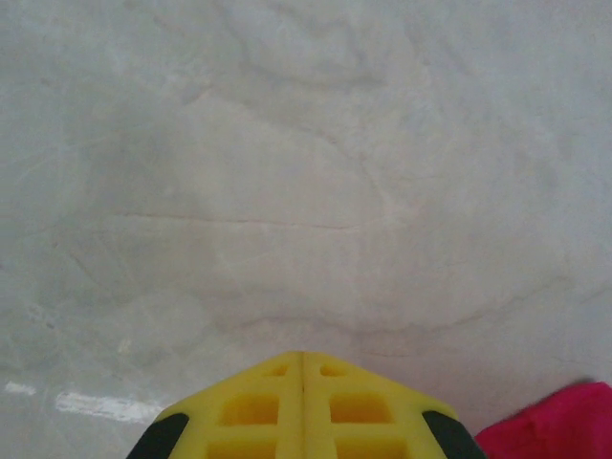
Question: Estimate the distance from the camera to the surface at column 327, row 280. (Unit: millimeters)
Answer: Seen from the camera, the surface at column 327, row 280 lies at a depth of 179 millimeters.

Question: How far apart, point to point, are the surface at column 475, row 154 and the surface at column 509, row 25? (Unit: millimeters)
Answer: As the crow flies, the surface at column 475, row 154 to the surface at column 509, row 25 is 69 millimeters.

Question: What's the camera depth reading for the surface at column 475, row 154? (Unit: millimeters)
Answer: Looking through the camera, the surface at column 475, row 154 is about 202 millimeters away.

Question: What's the range from the camera to the surface at column 512, row 293? (Unit: millimeters)
Answer: Measured from the camera, the surface at column 512, row 293 is 237 millimeters away.

Question: Say the depth of the surface at column 364, row 291. (Unit: millimeters)
Answer: The distance from the camera to the surface at column 364, row 291 comes out to 190 millimeters.

Question: How far is the surface at column 397, row 373 from where the picture was taken? (Unit: millimeters)
Answer: The distance between the lens and the surface at column 397, row 373 is 210 millimeters.

